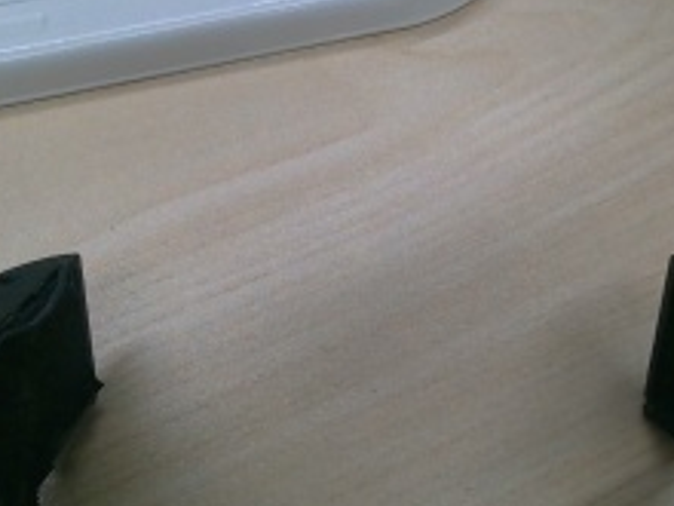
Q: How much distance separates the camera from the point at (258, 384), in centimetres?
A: Depth: 10.2 cm.
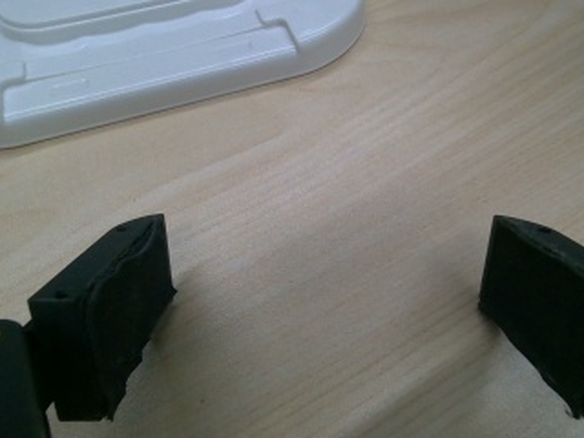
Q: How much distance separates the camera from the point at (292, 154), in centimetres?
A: Depth: 12.5 cm.
